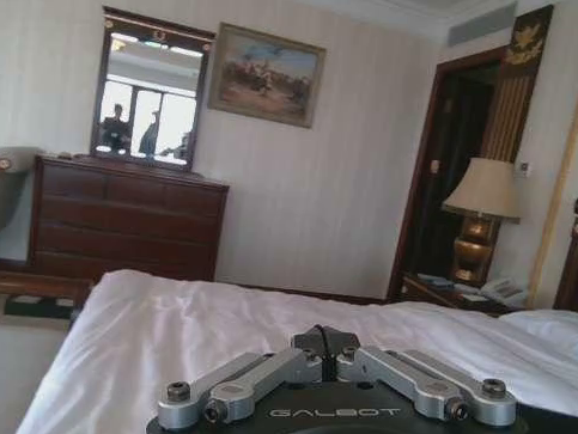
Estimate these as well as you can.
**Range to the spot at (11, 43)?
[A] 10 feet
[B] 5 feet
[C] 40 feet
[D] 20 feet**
[A] 10 feet

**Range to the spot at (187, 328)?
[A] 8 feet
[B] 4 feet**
[B] 4 feet

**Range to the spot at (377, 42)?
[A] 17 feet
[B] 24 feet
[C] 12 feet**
[C] 12 feet

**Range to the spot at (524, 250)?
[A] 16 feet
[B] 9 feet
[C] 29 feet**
[B] 9 feet

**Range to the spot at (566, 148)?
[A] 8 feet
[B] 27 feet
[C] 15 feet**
[A] 8 feet

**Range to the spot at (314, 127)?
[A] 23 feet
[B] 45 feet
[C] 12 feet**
[C] 12 feet

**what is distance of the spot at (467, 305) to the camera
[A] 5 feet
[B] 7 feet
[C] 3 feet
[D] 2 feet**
[B] 7 feet

